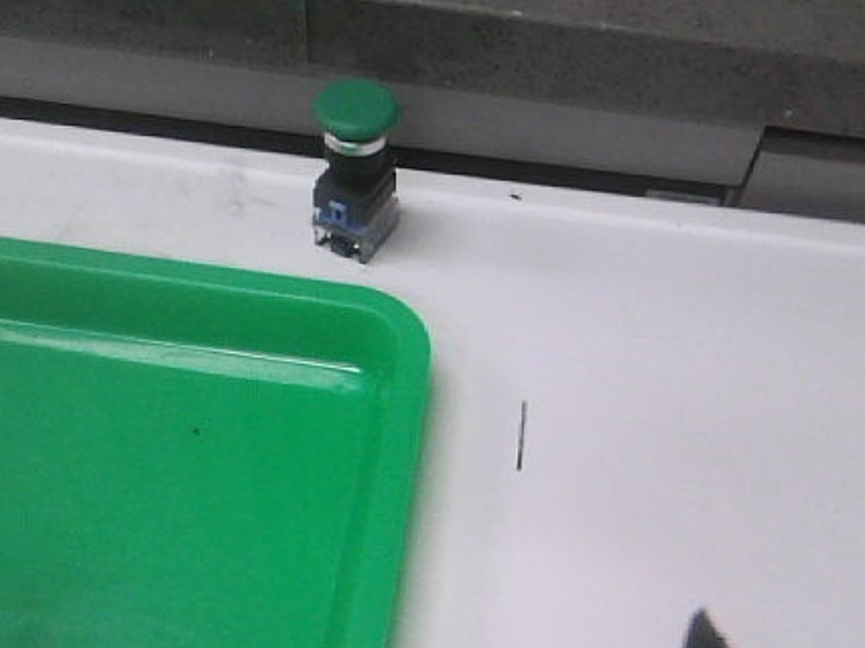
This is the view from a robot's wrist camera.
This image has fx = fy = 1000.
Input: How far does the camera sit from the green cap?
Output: 439 mm
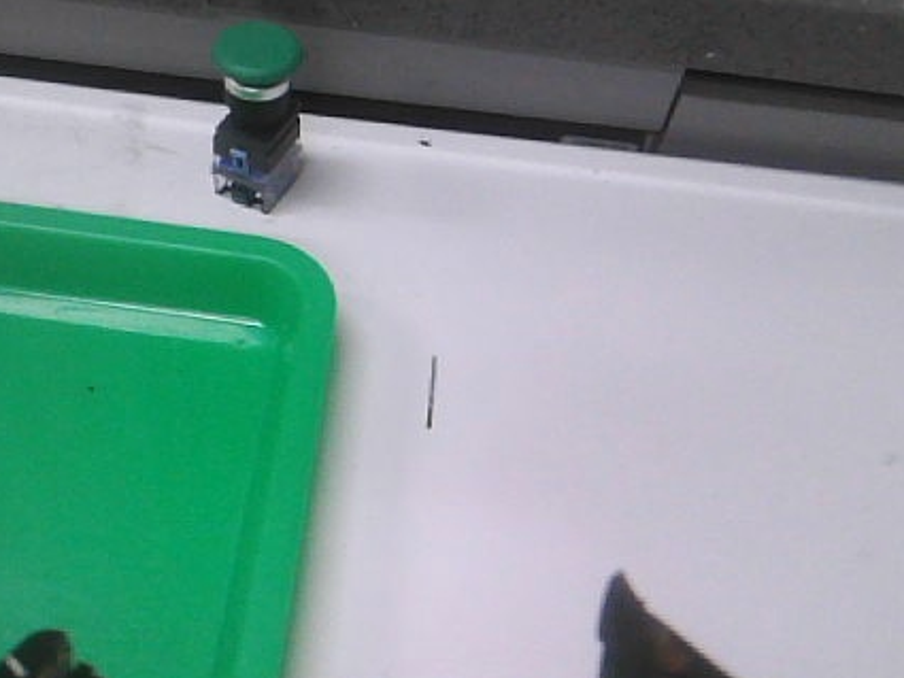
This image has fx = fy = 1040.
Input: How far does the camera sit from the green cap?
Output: 440 mm
